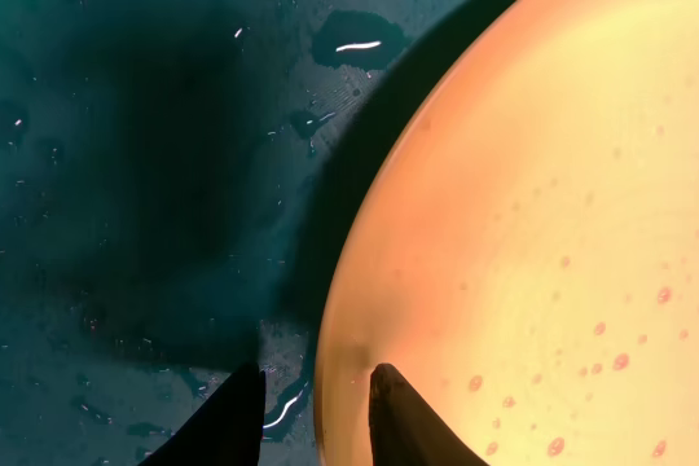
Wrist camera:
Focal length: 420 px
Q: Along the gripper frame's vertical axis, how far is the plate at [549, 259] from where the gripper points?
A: Up by 2.1 cm
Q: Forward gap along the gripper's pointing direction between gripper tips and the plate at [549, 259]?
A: Roughly 2.0 cm
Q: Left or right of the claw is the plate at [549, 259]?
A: Right
